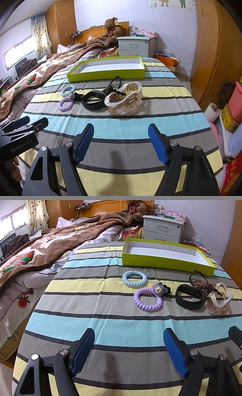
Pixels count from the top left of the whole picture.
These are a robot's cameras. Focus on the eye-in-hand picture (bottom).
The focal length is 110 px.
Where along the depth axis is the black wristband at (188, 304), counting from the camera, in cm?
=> Maybe 16.9 centimetres.
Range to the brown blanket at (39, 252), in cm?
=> The depth is 63.4 centimetres.
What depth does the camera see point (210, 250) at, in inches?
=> It's roughly 39.1 inches from the lens.
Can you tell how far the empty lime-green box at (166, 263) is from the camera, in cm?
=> About 25.3 centimetres from the camera.
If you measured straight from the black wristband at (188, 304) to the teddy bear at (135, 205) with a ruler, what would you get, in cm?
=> Just about 130.1 centimetres.
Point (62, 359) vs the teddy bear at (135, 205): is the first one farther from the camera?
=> nope
